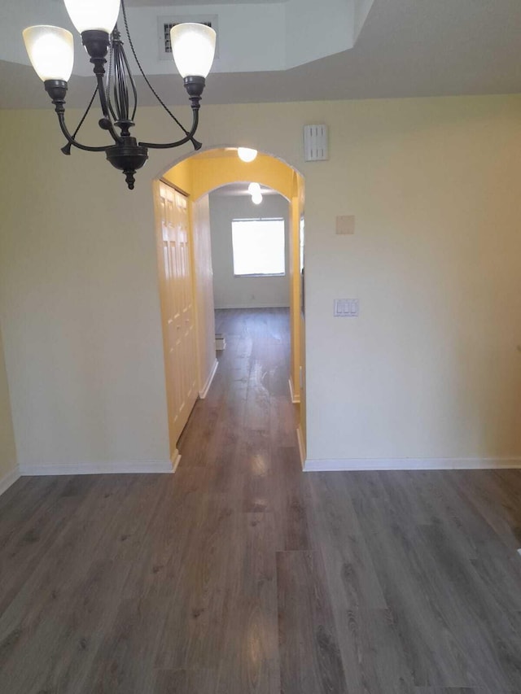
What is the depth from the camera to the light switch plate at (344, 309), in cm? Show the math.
Opposite edges: (333, 308), (359, 308)
Physical span across the line of sight ~ 16.5 cm
Span in pixels = 359 - 333 = 26 px
Focal length ~ 470 px
Depth = focal length * physical span / span in pixels = 470 * 16.5 / 26 = 298.3 cm
